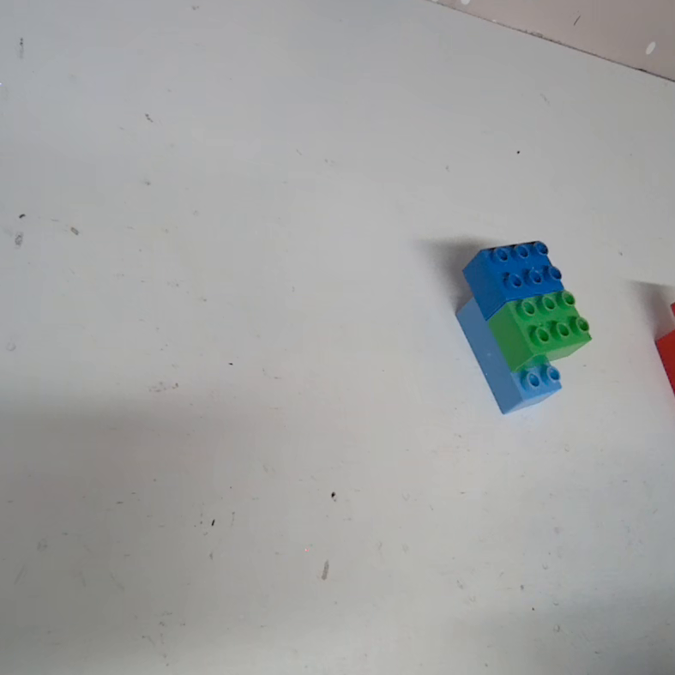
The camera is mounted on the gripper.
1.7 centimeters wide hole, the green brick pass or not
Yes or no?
no
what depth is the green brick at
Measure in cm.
30.9 centimeters
